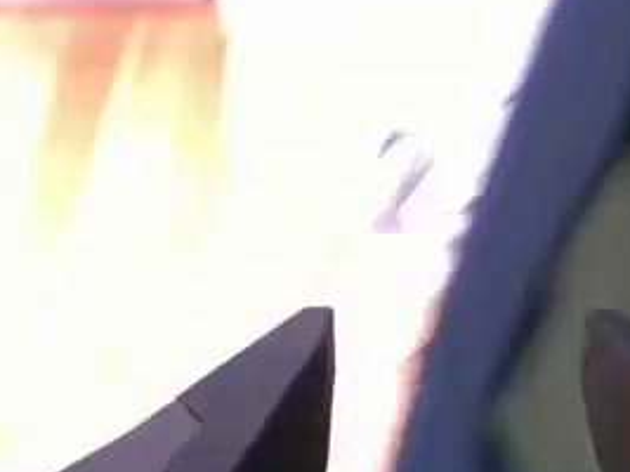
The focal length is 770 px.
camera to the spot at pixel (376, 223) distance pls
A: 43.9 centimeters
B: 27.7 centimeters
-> A
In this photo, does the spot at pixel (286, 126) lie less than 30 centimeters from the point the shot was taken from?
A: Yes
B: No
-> B
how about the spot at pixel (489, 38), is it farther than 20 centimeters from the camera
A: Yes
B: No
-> A
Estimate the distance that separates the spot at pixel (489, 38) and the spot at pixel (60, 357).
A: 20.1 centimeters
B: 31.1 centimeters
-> B
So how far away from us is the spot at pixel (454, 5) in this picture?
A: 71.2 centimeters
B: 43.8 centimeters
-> B
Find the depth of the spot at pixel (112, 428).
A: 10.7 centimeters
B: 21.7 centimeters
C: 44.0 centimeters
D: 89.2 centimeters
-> C
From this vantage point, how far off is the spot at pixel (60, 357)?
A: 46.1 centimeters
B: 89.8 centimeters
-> A
